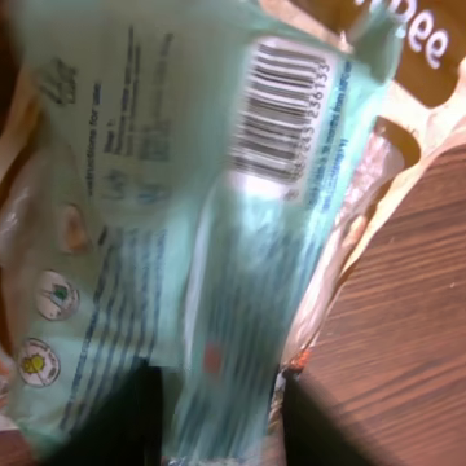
Operator: Please report the distance between the fingertips and the barcode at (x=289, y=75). Answer in cm.
Robot: Around 6.8 cm.
Operator: Report fingertip-to-teal packet range. Answer in cm.
Robot: Around 6.0 cm.
